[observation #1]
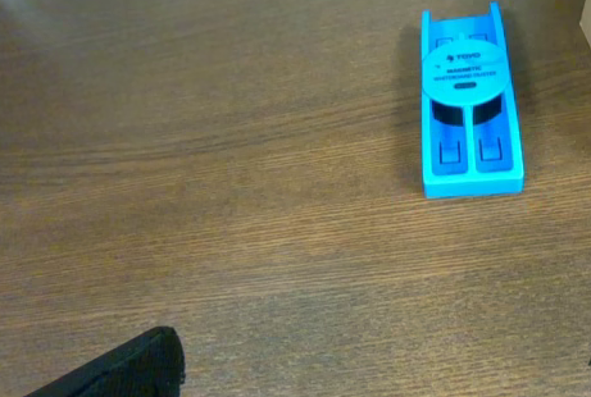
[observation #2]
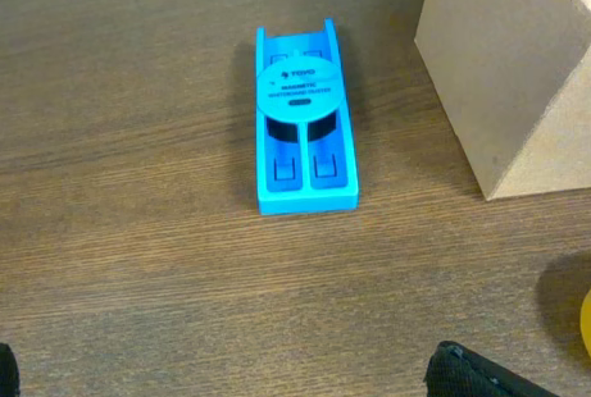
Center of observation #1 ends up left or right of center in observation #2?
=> Left
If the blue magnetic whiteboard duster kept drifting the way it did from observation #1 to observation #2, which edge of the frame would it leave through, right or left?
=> Left
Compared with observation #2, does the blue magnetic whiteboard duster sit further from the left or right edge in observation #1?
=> Left
